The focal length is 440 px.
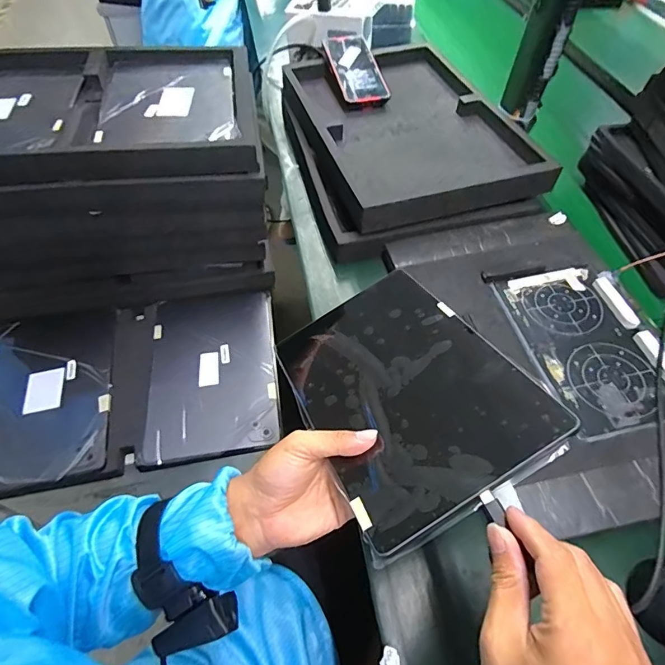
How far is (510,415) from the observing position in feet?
1.068

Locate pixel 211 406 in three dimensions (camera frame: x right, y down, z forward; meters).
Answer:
(-0.156, 0.095, 0.571)

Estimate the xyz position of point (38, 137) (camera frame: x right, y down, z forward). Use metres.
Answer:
(-0.338, -0.224, 0.511)

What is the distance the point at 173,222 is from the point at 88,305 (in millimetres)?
203

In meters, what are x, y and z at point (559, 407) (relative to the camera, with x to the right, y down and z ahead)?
(0.161, 0.053, 0.316)

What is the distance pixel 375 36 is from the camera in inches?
36.14

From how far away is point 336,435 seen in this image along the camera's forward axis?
35.1 centimetres

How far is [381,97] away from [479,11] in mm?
1470

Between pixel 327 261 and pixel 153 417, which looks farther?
pixel 327 261

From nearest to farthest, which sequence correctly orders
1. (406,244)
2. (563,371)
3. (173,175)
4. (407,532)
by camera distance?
(407,532) < (563,371) < (173,175) < (406,244)

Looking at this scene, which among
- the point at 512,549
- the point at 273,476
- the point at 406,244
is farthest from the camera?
the point at 406,244

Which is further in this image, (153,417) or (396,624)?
(153,417)

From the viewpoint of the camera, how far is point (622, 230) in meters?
0.632

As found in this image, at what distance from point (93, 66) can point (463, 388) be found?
640mm

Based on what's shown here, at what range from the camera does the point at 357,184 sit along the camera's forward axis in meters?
0.596

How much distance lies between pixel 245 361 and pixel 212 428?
0.350 feet

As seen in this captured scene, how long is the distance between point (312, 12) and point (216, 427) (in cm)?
79.8

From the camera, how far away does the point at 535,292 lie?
1.745 feet

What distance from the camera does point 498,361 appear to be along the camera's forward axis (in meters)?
0.361

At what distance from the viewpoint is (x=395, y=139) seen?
689mm

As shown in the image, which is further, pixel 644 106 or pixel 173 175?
pixel 644 106

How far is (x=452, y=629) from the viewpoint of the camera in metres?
0.370

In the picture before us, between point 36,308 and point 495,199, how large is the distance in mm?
658
